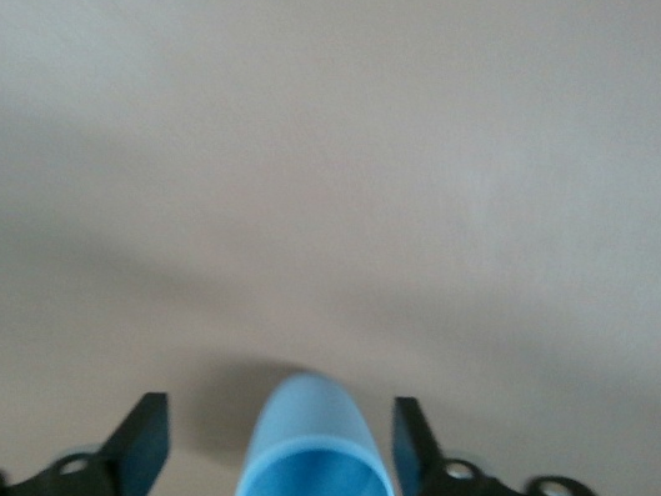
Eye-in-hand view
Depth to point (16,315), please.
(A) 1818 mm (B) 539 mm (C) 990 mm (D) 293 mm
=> (D) 293 mm
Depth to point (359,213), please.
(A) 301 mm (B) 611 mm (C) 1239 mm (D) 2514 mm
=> (A) 301 mm
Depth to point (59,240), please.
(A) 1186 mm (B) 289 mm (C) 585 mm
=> (B) 289 mm
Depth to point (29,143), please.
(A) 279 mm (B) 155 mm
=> (A) 279 mm
